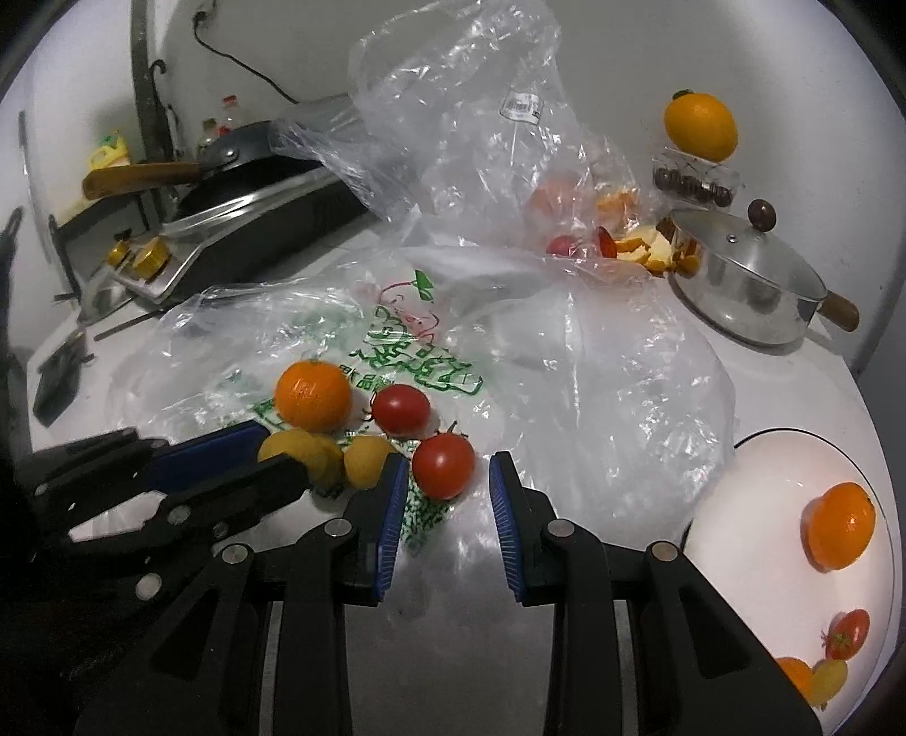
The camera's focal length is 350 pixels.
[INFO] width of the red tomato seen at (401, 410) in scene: 28 millimetres
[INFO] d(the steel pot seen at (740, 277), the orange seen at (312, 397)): 288 millimetres
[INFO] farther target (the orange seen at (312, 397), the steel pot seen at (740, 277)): the steel pot
